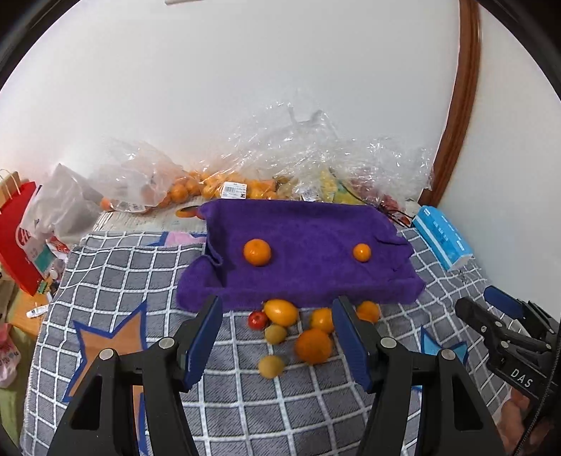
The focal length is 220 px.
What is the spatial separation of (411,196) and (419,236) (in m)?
0.229

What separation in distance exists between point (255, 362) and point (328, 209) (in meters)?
0.320

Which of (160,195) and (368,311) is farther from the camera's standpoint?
(160,195)

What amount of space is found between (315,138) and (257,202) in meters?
0.204

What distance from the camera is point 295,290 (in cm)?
26.3

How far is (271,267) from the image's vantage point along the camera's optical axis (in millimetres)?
326

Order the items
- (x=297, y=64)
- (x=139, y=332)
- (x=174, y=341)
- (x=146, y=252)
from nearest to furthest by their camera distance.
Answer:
(x=174, y=341)
(x=139, y=332)
(x=146, y=252)
(x=297, y=64)

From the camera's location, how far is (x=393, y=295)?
293 mm

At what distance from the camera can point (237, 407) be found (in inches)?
6.41

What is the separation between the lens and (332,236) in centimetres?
40.6

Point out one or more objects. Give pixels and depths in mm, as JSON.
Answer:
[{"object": "checked blanket", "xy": [138, 274], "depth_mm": 278}, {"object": "purple towel", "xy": [310, 266], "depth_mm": 339}]

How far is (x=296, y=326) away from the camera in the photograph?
0.257m

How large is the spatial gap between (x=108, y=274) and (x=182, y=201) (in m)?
0.228

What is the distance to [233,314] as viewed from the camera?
0.842 ft

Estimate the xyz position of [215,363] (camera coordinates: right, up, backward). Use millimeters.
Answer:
(-72, -148, -201)

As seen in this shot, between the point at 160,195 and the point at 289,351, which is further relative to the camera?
the point at 160,195

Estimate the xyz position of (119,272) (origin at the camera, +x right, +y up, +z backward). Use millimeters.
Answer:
(-250, -64, -268)

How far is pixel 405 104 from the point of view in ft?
1.529
